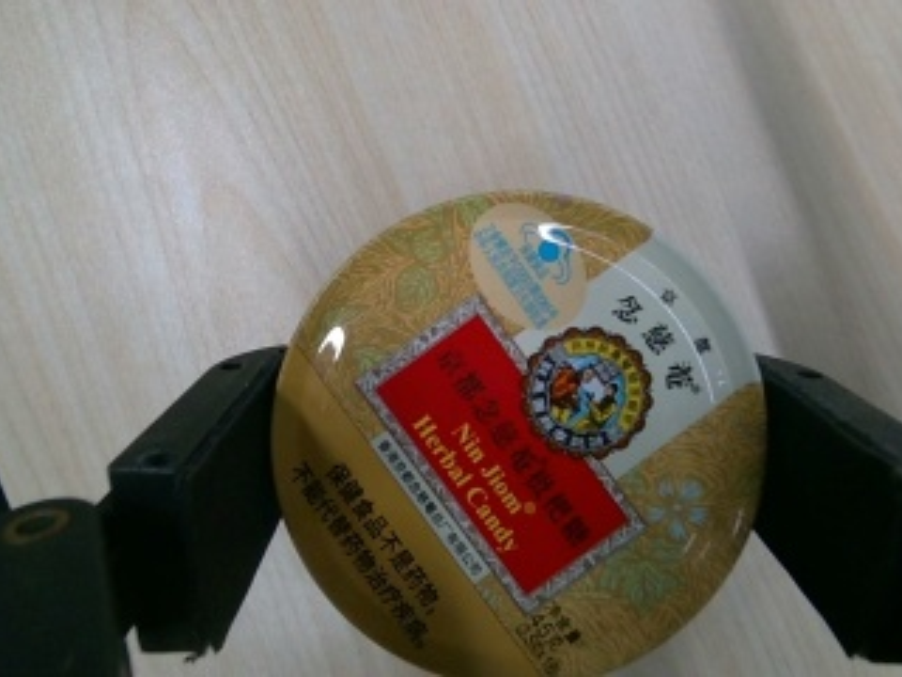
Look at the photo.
**What's the end-to-end length of the red label at 542,509? [centimetres] No need to be exact. Just the number.**
3

**For the red label at 542,509, is its width over 2.6 cm? (Y/N)**
N.

